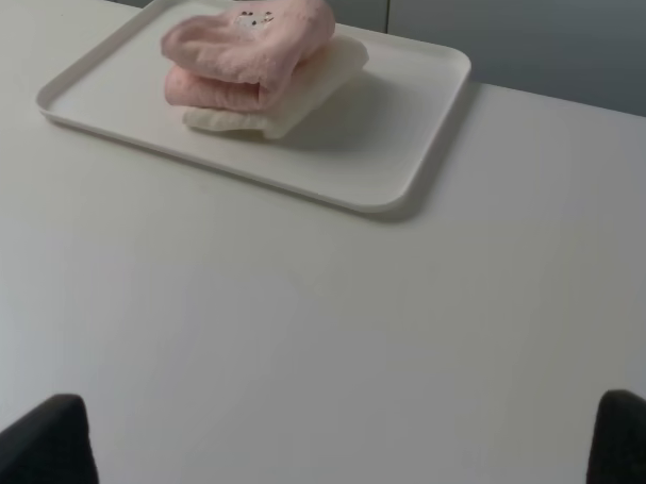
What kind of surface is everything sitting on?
A plain white tabletop

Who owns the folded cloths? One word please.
Unknown

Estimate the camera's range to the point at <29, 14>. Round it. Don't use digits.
sixty centimetres

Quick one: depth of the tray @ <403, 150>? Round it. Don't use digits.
forty-eight centimetres

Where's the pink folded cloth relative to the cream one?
The pink folded cloth is on top of the cream one.

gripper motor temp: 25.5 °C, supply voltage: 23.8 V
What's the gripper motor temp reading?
25.5 °C

